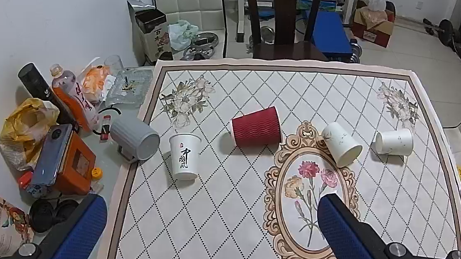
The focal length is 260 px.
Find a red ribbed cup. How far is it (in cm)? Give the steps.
Position in the image: (256, 126)
Opposite edges: (233, 138), (279, 124)
Size in the image = √((279 − 233)² + (138 − 124)²) = 48 px
Physical size ≈ 10.5 cm
Distance from the camera = focal length × physical size ÷ size in the image = 260 × 10.5 ÷ 48 = 56.9 cm
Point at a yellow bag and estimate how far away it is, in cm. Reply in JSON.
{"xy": [24, 125], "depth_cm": 48.8}
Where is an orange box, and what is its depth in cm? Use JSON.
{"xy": [76, 165], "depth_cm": 52.5}
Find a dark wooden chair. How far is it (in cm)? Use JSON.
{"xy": [282, 5], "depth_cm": 118.1}
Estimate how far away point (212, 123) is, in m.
0.646
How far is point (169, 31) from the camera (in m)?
1.264
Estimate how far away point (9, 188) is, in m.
0.477
